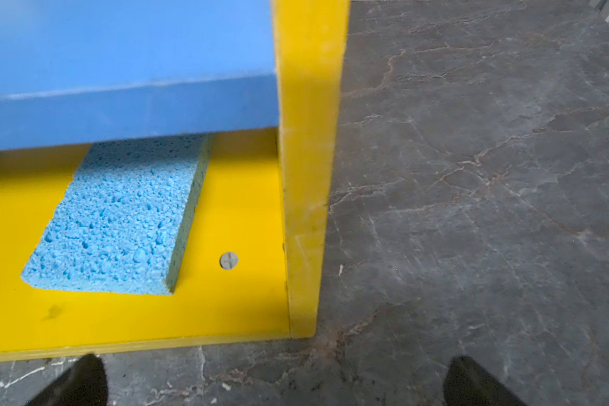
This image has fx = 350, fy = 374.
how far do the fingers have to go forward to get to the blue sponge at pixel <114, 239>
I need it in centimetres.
8.5 centimetres
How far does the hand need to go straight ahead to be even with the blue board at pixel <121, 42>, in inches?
0.6 inches
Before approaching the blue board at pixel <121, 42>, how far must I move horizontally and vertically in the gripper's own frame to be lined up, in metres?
left by 0.035 metres, then up by 0.078 metres
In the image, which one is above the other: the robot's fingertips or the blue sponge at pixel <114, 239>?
the blue sponge at pixel <114, 239>
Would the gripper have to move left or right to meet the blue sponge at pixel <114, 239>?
left
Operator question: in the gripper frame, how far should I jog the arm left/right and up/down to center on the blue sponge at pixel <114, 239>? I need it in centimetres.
left by 8.8 centimetres, then down by 2.2 centimetres
